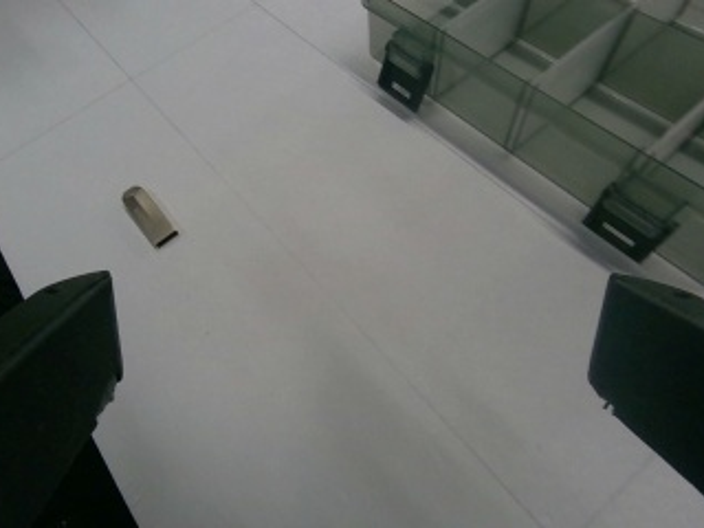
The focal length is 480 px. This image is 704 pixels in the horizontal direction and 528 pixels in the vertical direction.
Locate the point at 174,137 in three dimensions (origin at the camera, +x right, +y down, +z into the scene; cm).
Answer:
(-9.5, -6.8, 24.8)

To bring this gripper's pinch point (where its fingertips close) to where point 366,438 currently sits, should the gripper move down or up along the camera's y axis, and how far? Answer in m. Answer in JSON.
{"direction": "down", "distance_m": 0.058}

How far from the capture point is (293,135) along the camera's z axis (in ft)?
0.800

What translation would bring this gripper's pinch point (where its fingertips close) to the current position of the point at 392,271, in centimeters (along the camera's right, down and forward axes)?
(1.8, -0.3, 9.3)

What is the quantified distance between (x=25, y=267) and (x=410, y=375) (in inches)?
7.34

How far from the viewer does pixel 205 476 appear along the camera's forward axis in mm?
172

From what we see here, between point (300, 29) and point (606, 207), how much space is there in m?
0.196

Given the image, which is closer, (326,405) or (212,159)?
(326,405)

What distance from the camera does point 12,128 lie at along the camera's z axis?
25.9cm

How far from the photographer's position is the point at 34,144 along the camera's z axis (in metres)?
0.252

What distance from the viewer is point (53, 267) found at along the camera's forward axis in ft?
0.707

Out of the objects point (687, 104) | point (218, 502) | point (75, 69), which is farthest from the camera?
point (75, 69)

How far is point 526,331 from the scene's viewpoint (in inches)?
7.54

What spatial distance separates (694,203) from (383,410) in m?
0.127

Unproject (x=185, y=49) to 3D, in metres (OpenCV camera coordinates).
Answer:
(-0.100, -0.130, 0.280)

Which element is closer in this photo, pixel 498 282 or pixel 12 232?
pixel 498 282

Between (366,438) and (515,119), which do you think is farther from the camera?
(515,119)

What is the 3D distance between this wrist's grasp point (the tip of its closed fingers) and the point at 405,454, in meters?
0.089

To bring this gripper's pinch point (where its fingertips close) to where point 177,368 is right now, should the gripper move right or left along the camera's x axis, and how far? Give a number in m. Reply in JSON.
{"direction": "left", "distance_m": 0.071}

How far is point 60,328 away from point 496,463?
152mm

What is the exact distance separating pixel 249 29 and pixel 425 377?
8.97 inches

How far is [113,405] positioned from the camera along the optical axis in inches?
7.27

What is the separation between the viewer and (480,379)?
0.184 metres

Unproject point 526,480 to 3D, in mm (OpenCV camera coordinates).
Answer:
(59, 74, 168)

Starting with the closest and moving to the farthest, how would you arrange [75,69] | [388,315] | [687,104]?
[388,315] < [687,104] < [75,69]

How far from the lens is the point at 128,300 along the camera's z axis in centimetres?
20.6
